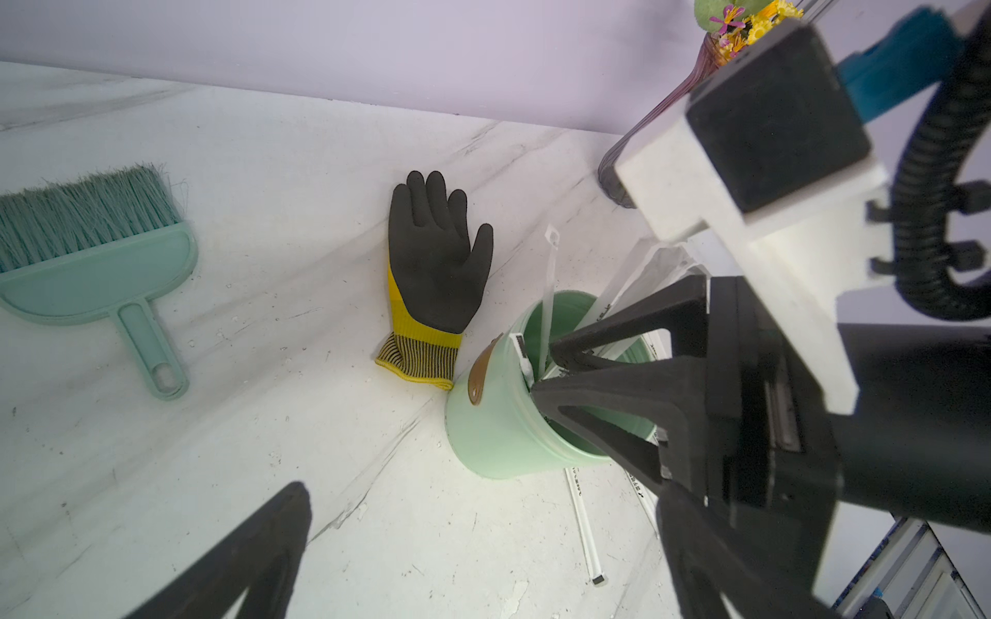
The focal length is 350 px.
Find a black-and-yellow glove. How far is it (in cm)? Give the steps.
Location: (435, 267)
Edges: (388, 276), (485, 284)
Apparent span = sqrt((485 - 388)^2 + (284 - 276)^2) = 97 px
True span: about 10.1 cm
Depth = focal length * true span / apparent span = 350 * 10.1 / 97 = 36.4 cm
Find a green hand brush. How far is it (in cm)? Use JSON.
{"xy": [91, 250], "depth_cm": 26.7}
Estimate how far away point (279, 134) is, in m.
0.38
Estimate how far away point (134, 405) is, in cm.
24.8
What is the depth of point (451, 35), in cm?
44.3
